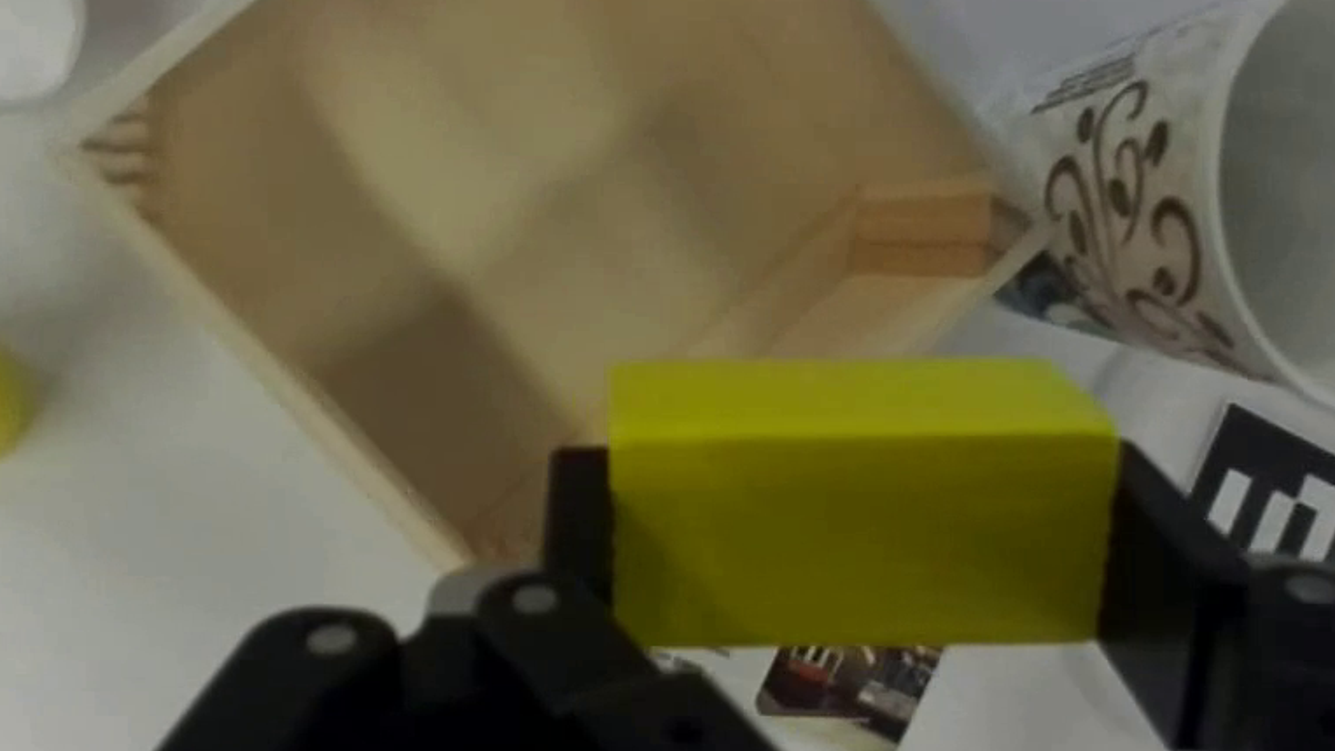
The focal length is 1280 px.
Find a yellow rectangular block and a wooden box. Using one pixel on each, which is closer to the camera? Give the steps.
Yellow rectangular block: pixel (863, 501), depth ≈ 14.7 cm
Wooden box: pixel (569, 142), depth ≈ 28.2 cm
Depths: 14.7 < 28.2
Closer: yellow rectangular block
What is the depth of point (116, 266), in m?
0.263
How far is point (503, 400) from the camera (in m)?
0.283
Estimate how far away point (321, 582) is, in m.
0.279
